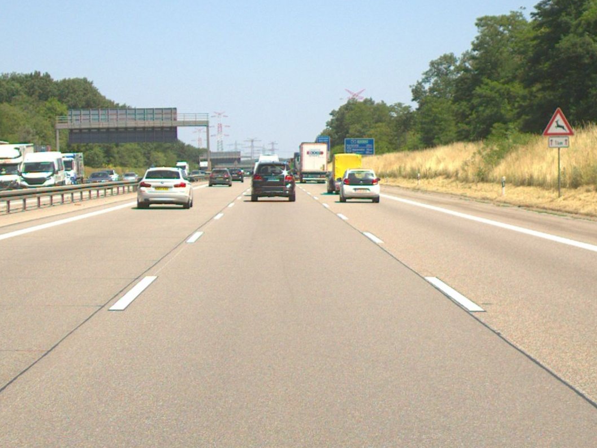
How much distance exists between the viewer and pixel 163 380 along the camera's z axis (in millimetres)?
13523

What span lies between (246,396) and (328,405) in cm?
72

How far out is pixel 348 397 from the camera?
41.4 feet

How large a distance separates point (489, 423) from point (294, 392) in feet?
6.08

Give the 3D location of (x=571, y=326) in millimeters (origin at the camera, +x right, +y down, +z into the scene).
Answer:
(2562, 952, 18179)

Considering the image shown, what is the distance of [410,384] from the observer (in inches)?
522

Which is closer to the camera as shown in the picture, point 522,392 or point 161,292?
point 522,392

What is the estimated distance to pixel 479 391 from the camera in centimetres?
1284

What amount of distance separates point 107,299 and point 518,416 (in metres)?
10.3

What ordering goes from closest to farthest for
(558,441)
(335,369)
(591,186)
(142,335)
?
(558,441) < (335,369) < (142,335) < (591,186)

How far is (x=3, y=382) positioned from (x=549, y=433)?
163 inches

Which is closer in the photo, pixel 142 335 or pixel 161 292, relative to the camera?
pixel 142 335

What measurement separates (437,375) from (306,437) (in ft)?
11.0

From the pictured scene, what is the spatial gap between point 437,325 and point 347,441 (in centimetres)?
765

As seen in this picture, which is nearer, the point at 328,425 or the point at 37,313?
the point at 328,425

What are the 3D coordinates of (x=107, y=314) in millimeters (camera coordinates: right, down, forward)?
(-1895, 889, 19238)

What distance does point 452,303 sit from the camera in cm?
2105

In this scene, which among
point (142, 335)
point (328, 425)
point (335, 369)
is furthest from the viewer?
point (142, 335)

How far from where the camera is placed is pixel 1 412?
38.4 ft

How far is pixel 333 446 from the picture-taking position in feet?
34.1

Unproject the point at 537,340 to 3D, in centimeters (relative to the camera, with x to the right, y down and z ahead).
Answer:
(205, 100, 1663)

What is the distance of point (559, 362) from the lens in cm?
1480

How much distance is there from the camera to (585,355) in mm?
15322
